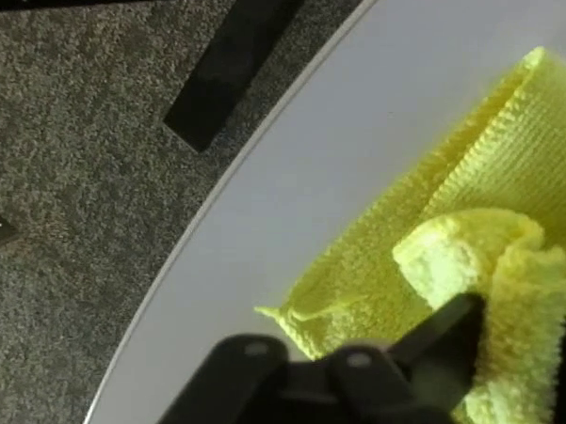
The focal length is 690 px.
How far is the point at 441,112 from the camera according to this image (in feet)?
0.624

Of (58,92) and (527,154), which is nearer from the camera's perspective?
(527,154)

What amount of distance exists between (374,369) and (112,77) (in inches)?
42.26

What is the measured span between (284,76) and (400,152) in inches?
32.23

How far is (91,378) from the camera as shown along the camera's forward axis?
139.5 cm

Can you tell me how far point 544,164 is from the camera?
17.6 cm

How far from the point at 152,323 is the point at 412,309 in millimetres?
99

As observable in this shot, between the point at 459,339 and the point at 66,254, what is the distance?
1225 millimetres

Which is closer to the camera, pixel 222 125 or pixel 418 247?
pixel 418 247

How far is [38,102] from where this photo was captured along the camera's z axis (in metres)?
1.208

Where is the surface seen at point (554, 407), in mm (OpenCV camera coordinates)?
(65, 47, 158)

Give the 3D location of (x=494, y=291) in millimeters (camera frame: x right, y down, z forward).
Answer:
(52, 20, 164)

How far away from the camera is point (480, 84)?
0.602 feet

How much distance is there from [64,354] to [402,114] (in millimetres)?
1324

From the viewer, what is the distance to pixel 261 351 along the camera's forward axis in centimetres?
12.4

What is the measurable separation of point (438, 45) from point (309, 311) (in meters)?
0.095

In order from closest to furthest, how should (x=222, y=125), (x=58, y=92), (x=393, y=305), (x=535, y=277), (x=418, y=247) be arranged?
(x=535, y=277), (x=418, y=247), (x=393, y=305), (x=222, y=125), (x=58, y=92)

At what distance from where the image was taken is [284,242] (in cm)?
22.4

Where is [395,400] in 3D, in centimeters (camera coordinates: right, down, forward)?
(1.8, 3.1, 11.0)

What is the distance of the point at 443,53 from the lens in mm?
185

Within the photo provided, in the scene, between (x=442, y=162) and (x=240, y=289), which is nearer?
(x=442, y=162)

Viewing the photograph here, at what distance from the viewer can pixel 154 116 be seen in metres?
1.124

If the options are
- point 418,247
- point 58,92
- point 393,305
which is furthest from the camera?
point 58,92
